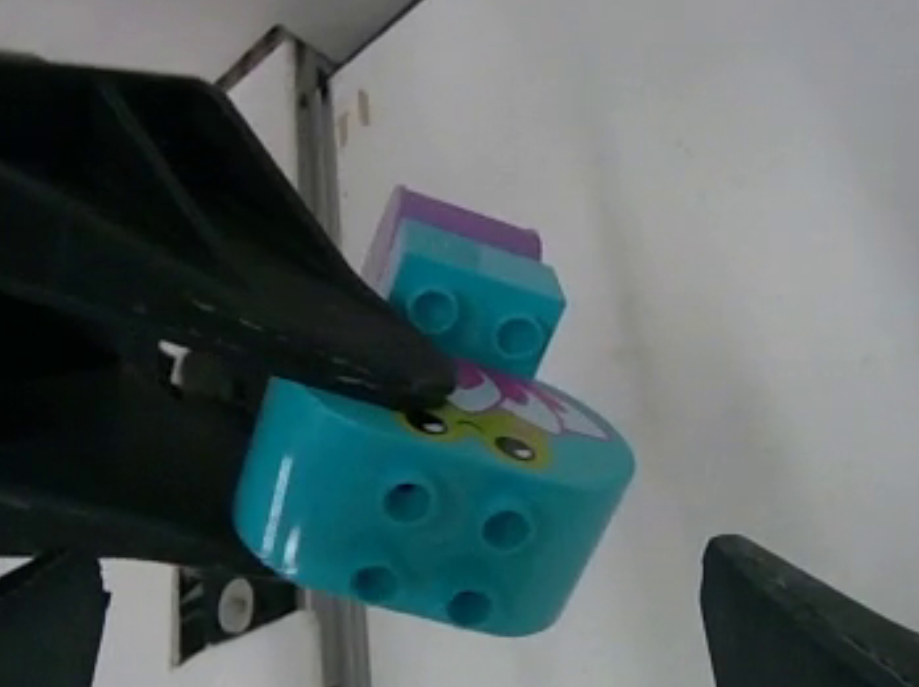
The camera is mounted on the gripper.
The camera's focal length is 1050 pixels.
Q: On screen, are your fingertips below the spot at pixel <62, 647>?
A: no
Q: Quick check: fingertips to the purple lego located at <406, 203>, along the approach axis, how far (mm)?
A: around 91 mm
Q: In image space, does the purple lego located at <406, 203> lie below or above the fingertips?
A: above
